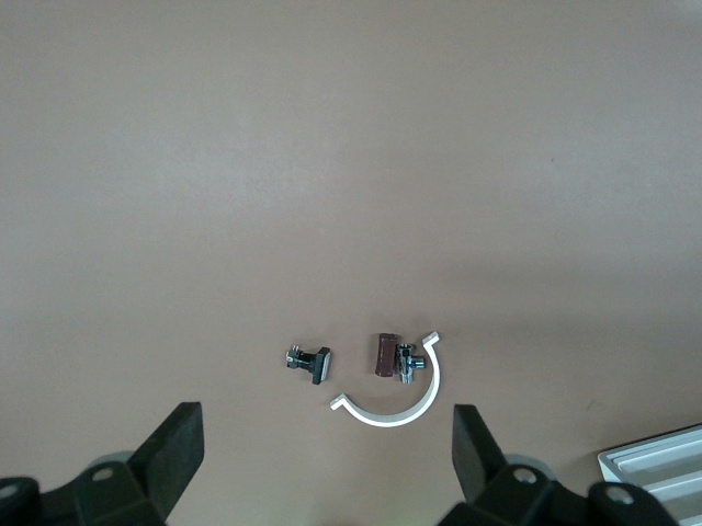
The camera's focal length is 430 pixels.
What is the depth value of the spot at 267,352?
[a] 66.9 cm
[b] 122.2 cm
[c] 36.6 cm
[a]
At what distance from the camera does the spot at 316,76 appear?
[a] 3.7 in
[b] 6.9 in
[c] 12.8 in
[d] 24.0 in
[d]
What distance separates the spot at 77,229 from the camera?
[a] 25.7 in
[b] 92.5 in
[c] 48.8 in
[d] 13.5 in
[a]
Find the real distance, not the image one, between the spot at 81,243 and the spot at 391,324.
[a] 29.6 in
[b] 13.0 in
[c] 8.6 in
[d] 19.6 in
[d]
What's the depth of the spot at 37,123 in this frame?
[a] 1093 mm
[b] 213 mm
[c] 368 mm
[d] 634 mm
[d]
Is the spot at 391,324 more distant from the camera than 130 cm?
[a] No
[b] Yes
[a]
